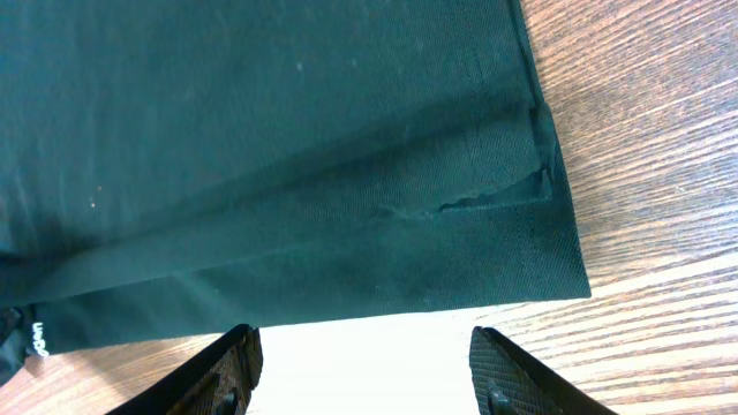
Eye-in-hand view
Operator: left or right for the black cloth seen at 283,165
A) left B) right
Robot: A
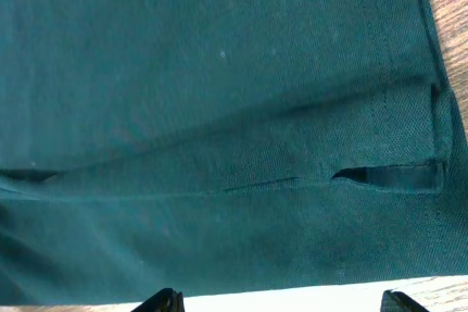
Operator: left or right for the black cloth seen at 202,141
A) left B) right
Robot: A
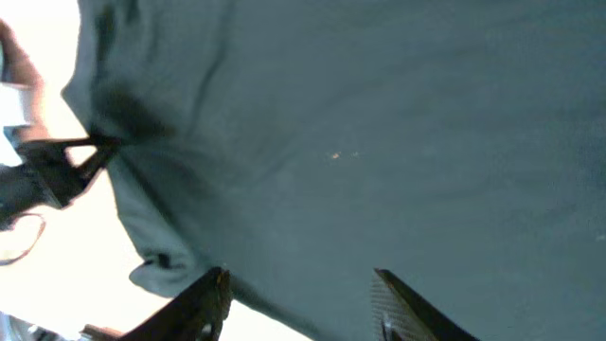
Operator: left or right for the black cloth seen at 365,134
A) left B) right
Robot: B
